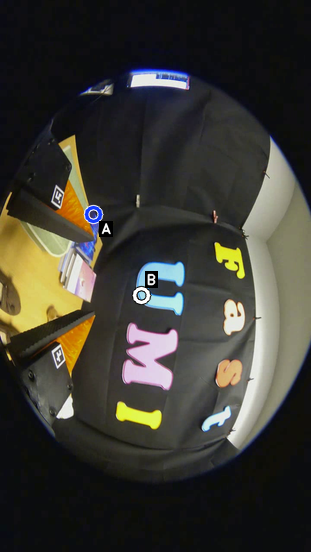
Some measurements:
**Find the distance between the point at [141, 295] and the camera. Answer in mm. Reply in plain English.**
829 mm from the camera.

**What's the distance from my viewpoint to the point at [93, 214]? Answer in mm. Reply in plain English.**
About 647 mm.

